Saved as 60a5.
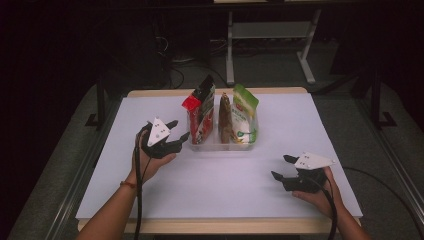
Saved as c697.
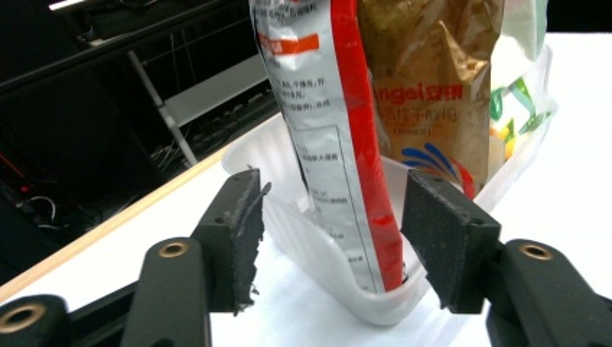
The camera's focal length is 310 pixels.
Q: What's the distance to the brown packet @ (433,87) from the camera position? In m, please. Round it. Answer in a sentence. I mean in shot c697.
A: Relative to the camera, the brown packet @ (433,87) sits at a depth of 0.19 metres.
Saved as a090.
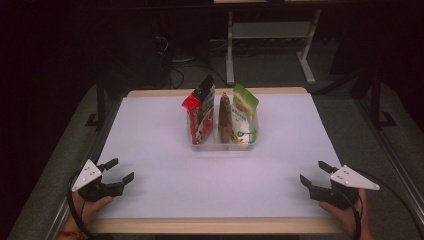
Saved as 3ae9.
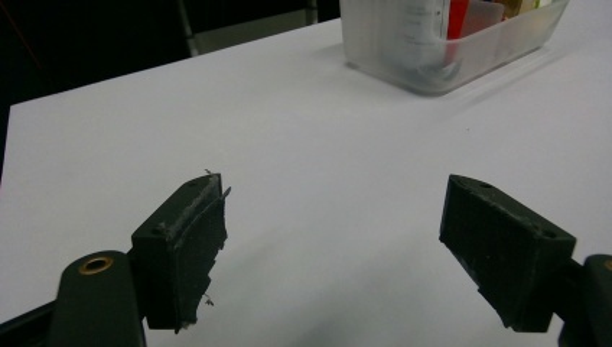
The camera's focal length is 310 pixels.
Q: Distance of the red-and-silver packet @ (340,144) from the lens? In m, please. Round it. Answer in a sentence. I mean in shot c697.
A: From where the picture was taken, the red-and-silver packet @ (340,144) is about 0.12 metres away.
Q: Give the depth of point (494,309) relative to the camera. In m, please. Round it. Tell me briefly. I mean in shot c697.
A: The image puts point (494,309) at a depth of 0.07 metres.
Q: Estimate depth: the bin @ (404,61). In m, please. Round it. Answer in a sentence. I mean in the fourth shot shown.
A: Along the camera's viewing axis, the bin @ (404,61) is 0.28 metres out.
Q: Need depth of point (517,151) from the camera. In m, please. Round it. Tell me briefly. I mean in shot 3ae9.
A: The distance from the camera to point (517,151) is 0.22 metres.
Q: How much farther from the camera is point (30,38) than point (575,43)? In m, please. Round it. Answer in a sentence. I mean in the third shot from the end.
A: With point (575,43) set to zero depth, point (30,38) sits at 0.63 metres.
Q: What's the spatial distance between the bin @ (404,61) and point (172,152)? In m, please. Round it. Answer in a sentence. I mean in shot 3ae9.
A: The bin @ (404,61) and point (172,152) sit about 0.21 metres from each other.
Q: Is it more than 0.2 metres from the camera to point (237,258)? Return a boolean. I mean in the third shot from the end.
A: False
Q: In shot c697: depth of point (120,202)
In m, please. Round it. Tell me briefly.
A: The camera sees point (120,202) at a depth of 1.52 metres.
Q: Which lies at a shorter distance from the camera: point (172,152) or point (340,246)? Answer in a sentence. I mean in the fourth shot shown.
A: Measured from the camera, the closer of point (172,152) and point (340,246) is point (340,246).
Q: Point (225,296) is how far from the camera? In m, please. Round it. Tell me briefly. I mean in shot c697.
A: Point (225,296) appears at a camera distance of 0.07 metres.
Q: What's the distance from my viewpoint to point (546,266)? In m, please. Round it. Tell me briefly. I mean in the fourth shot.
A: Point (546,266) has a depth from the camera of 0.07 metres.
